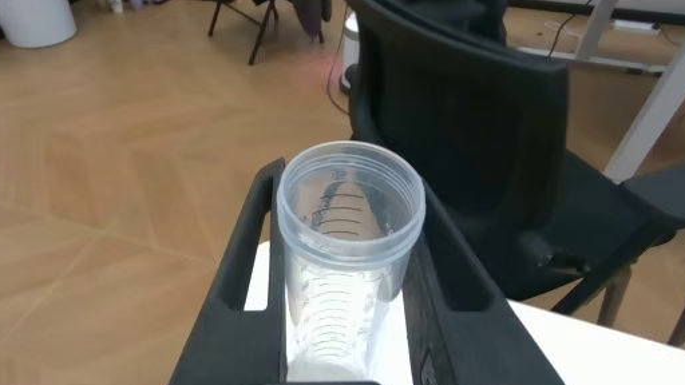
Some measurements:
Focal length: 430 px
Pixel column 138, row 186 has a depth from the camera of 136.7 cm.
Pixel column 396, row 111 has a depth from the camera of 70.9 cm.
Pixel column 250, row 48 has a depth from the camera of 214.8 cm.
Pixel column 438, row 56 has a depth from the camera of 43.7 cm.
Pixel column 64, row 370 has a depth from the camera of 90.8 cm.
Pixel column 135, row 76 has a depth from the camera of 189.4 cm.
